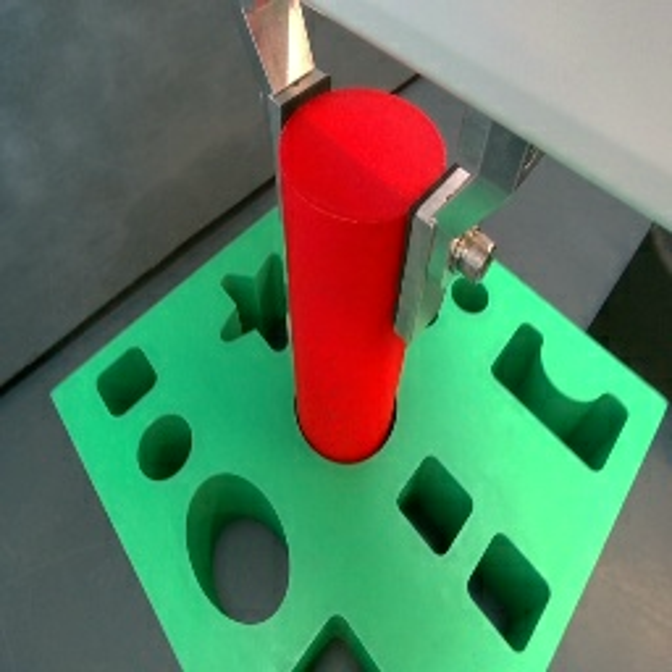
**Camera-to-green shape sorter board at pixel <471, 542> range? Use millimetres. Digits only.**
178

